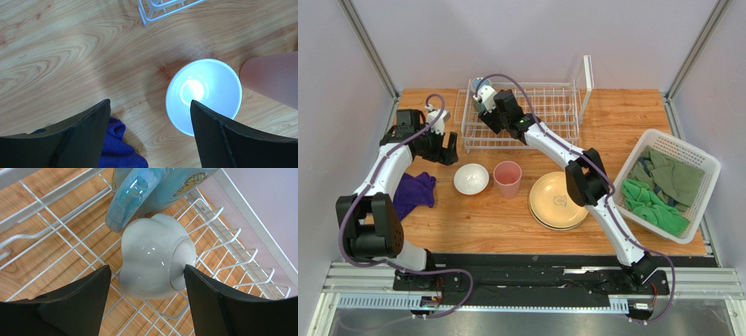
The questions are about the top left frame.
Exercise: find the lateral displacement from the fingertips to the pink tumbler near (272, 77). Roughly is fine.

17 centimeters to the right to line up with the pink tumbler near (272, 77).

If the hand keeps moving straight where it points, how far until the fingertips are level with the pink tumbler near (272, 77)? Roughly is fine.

6 centimeters along the approach axis.

